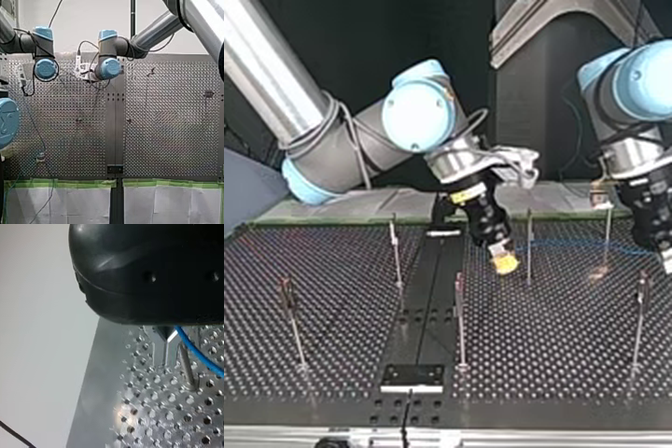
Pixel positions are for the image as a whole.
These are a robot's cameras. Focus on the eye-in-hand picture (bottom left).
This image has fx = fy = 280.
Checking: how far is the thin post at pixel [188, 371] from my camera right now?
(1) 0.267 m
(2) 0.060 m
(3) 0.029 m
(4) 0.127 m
1
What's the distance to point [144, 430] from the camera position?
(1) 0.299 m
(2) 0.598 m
1
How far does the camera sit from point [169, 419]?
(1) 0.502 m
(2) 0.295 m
2
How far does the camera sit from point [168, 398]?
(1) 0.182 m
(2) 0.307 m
2
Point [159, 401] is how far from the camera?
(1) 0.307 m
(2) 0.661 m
1
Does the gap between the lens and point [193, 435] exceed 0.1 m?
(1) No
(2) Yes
2
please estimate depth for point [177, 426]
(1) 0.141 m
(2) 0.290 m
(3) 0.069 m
2
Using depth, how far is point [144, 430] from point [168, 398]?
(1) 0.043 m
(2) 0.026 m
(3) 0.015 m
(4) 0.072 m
1
